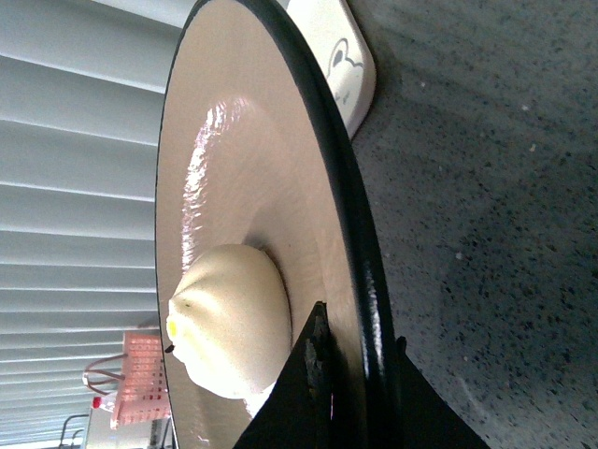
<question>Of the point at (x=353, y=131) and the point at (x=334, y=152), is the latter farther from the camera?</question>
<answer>nope</answer>
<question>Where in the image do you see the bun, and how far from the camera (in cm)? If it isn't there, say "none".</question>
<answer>(x=228, y=317), 13.4 centimetres</answer>
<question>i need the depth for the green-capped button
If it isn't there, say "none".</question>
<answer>none</answer>
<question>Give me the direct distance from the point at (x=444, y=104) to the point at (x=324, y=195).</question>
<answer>15.9 centimetres</answer>
